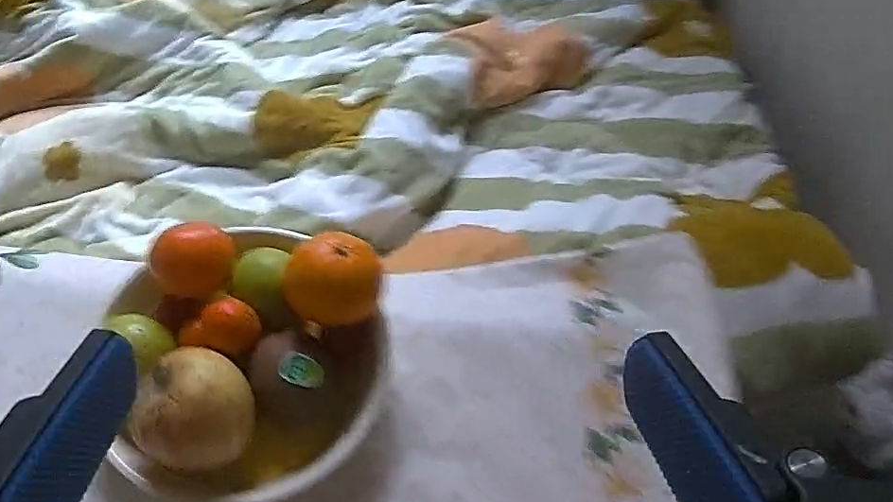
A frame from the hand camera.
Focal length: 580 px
Q: If a banner gradually covered the image from the bottom up, which of the green sticker at pixel (298,370) or the larger orange at pixel (329,285) would be hidden first?
A: the green sticker
Q: Which vertical edge of the picture, left or right, is nearest to the bowl at pixel (140,297)?
A: left
Q: If you crop this photo a little at a time from the bottom edge, which of the larger orange at pixel (329,285) or the green sticker at pixel (298,370) gets cut off first?
A: the green sticker
